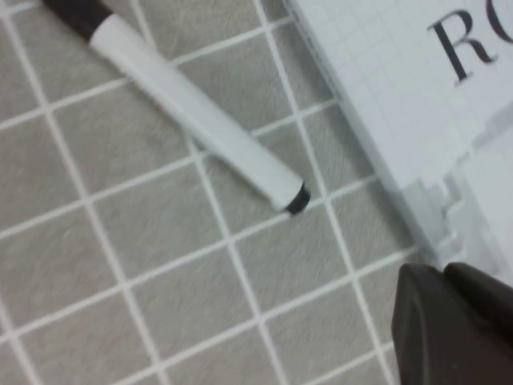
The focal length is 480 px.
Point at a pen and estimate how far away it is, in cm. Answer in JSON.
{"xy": [200, 120], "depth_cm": 19.3}
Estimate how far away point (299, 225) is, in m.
0.217
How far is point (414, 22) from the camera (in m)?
0.205
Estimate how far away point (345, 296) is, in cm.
22.4
